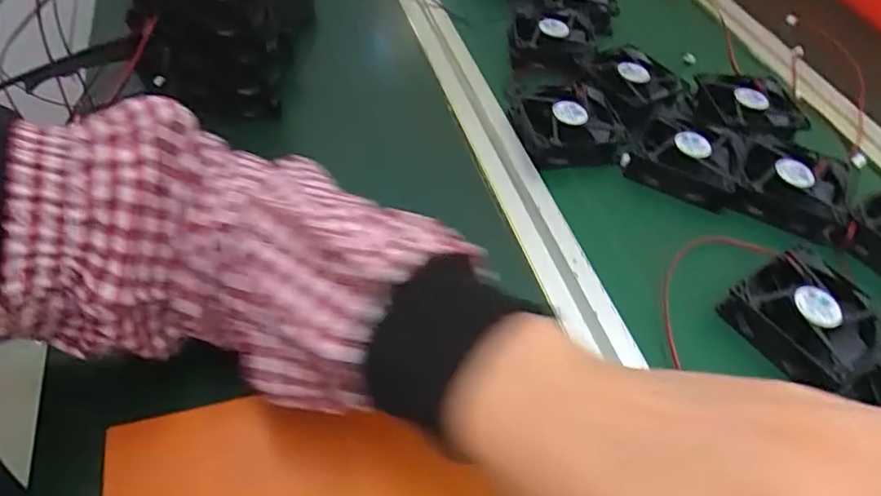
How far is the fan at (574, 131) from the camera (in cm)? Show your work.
Opposite edges: (512, 125), (624, 126)
Actual size: about 9.5 cm
Size in pixels = sqrt((624 - 512)^2 + (126 - 125)^2) = 112 px
Focal length: about 570 px
Distance = focal length * actual size / size in pixels = 570 * 9.5 / 112 = 48.3 cm
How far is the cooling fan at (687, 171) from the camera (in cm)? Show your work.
Opposite edges: (631, 146), (737, 186)
Actual size: about 9.4 cm
Size in pixels = sqrt((737 - 631)^2 + (186 - 146)^2) = 113 px
Distance = focal length * actual size / size in pixels = 570 * 9.4 / 113 = 47.4 cm
